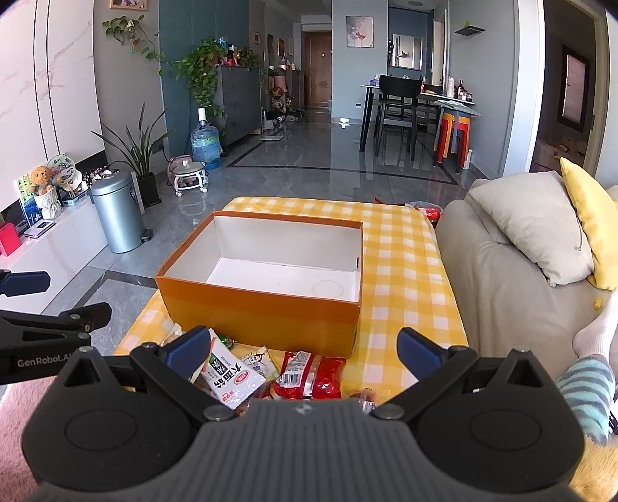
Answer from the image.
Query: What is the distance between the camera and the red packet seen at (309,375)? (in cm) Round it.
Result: 32cm
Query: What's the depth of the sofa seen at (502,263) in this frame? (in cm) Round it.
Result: 60cm
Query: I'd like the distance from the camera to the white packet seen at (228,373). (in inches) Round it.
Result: 13in
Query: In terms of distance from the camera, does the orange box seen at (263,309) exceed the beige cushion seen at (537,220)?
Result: No
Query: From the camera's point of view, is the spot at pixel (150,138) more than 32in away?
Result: Yes
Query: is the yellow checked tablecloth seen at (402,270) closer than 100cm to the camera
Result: Yes
